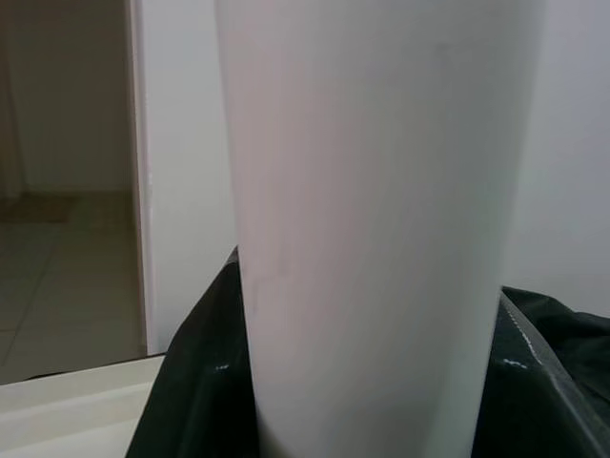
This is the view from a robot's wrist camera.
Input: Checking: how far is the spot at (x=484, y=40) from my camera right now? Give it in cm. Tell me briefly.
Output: The spot at (x=484, y=40) sits about 5.2 centimetres away.
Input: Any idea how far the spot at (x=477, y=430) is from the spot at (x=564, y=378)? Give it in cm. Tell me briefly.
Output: Straight line: 1.6 centimetres.
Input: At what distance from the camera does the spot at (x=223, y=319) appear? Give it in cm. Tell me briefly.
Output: That's 6.2 centimetres.
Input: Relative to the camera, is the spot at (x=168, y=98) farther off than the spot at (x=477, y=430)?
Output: yes
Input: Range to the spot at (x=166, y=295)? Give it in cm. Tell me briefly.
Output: The depth is 49.0 centimetres.
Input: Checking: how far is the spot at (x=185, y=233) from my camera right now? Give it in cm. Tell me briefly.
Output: About 48.0 centimetres from the camera.
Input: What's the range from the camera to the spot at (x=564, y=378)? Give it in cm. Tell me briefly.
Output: 6.2 centimetres, roughly.
